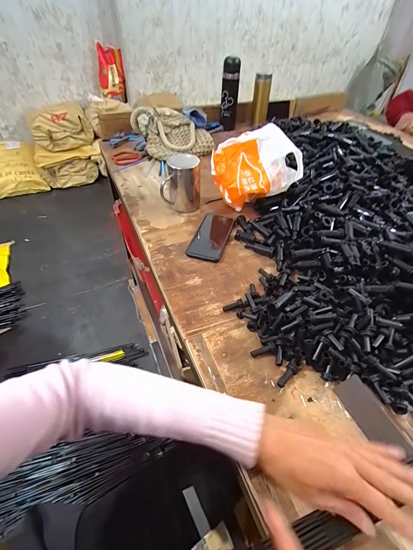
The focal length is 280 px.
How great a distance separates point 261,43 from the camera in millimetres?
2108

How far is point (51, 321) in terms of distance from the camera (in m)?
1.344

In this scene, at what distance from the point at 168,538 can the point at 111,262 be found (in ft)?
4.516

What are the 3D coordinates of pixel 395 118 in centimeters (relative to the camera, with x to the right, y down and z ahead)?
(88.9, -73.8, 131.5)

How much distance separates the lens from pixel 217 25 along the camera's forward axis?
204.9 cm

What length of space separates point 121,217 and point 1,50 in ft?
5.766

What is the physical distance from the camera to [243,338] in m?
0.462

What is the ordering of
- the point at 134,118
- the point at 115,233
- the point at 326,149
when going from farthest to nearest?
the point at 115,233
the point at 134,118
the point at 326,149

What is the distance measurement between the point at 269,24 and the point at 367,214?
2.210 metres

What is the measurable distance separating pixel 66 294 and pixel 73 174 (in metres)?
1.084

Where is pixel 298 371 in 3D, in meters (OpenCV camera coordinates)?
(0.139, 0.145, 0.421)

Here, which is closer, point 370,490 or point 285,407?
point 370,490

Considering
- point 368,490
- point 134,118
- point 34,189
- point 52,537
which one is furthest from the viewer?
point 34,189

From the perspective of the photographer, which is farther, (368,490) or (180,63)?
(180,63)

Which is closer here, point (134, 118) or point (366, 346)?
point (366, 346)

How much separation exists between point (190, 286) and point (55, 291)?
1178 millimetres

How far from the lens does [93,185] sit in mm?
2110

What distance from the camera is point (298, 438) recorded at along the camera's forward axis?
0.291 meters

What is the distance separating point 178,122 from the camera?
37.42 inches

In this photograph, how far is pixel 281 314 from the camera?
457 millimetres

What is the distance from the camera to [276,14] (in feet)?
6.619

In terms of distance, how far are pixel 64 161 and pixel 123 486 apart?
2.125 metres

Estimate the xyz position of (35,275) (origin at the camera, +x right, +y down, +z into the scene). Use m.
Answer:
(-0.983, 0.001, 1.608)
